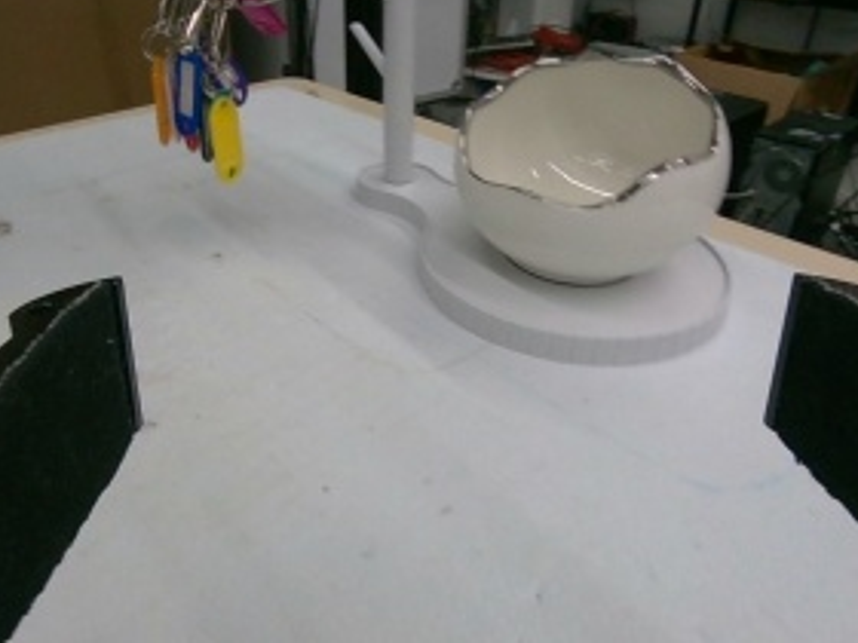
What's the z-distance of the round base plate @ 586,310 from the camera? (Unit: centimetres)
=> Close to 32.5cm.
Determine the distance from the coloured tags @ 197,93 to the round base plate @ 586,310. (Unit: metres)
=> Straight line: 0.231m.
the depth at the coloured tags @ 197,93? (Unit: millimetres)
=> The depth is 355mm.
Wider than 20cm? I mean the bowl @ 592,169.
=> no
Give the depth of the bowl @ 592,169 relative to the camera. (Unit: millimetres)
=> 385mm.
